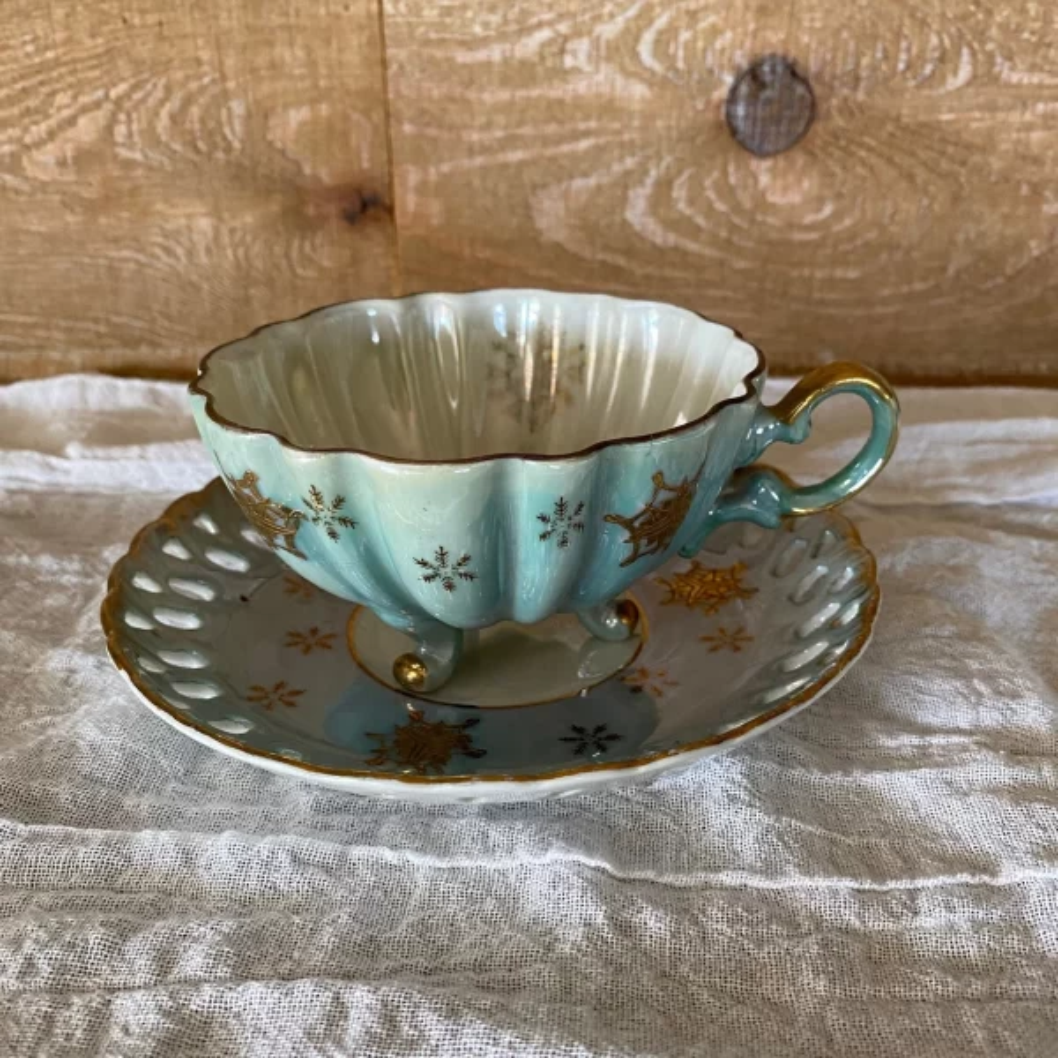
Input: depth from camera for the porcelain teacup @ [508, 454]
Report lengths in mm. Just the number.
Output: 273
Input: Check the length of the porcelain teacup @ [508, 454]. Report lengths in mm. Just the number.
Output: 118
Input: Measure longest side of the saucer @ [505, 685]. Report lengths in mm. Just the number.
Output: 132
Input: Please tell me the depth of the saucer @ [505, 685] as seen from the camera. Report lengths in mm. Just the number.
Output: 293
